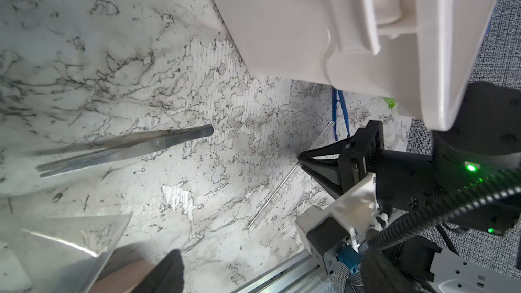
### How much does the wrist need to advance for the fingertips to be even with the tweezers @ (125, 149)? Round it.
Still 9 cm.

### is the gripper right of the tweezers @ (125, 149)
yes

